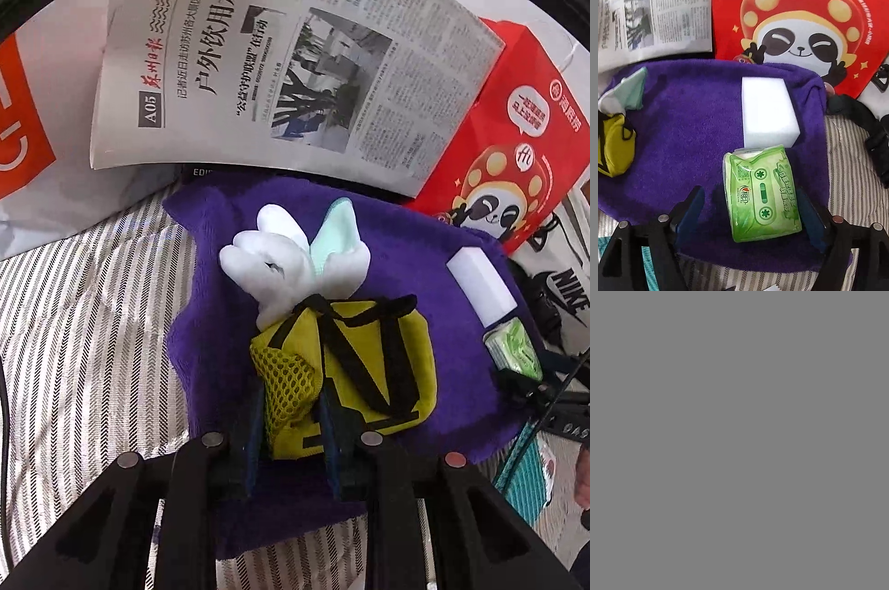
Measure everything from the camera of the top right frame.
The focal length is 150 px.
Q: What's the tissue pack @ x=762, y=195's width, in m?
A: 0.052 m
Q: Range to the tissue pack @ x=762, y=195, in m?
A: 0.106 m
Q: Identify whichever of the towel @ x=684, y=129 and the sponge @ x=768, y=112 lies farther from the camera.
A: the towel
